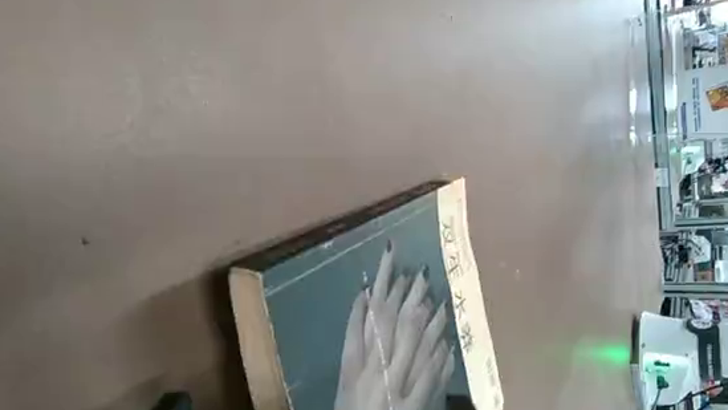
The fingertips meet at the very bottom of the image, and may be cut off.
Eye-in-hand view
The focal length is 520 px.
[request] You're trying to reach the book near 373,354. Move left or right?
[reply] right
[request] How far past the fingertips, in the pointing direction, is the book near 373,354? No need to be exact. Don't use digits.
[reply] six centimetres
